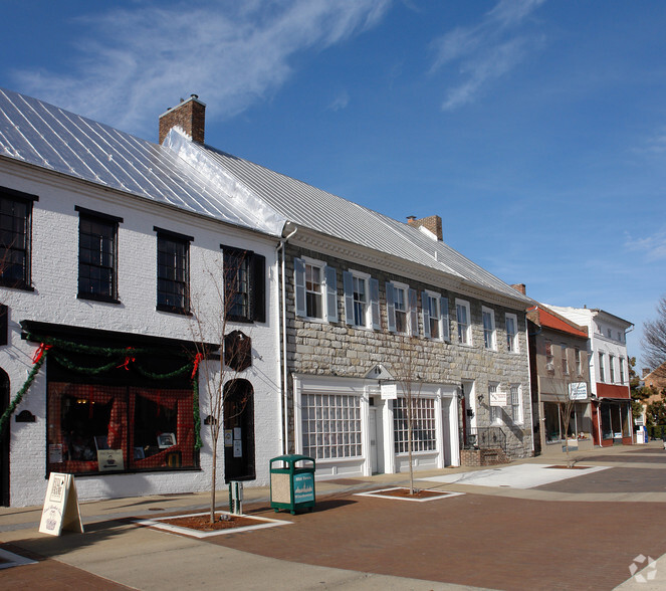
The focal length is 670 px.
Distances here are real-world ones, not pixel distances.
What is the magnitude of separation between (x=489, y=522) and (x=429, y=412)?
38.1 ft

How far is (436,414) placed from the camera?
23.2 m

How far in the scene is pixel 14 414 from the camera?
1206 cm

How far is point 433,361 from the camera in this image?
23.4m

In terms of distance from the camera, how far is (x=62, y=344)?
12797 mm

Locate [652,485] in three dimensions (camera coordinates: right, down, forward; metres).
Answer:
(7.90, 4.71, 16.61)

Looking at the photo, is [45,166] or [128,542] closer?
[128,542]

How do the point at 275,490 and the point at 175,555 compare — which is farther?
the point at 275,490

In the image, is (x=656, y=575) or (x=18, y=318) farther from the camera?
(x=18, y=318)

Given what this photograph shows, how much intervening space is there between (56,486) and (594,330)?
33.9m

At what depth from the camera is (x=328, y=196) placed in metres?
25.7

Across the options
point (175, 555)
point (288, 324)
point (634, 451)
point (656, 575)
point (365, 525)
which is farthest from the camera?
point (634, 451)

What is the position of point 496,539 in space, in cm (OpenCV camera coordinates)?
(237, 353, 973)

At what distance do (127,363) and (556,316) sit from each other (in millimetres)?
27771

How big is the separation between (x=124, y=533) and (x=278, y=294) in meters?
8.52

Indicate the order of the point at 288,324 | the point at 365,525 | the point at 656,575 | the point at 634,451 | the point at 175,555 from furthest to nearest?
1. the point at 634,451
2. the point at 288,324
3. the point at 365,525
4. the point at 175,555
5. the point at 656,575

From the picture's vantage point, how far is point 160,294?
1505 centimetres

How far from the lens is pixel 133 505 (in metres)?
12.8

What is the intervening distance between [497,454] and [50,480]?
723 inches

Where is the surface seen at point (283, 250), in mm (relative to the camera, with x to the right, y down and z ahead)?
(-1300, -1181, 17750)

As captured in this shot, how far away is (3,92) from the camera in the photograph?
16.0m

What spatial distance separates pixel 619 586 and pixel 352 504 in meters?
7.51

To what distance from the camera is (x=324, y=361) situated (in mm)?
18672
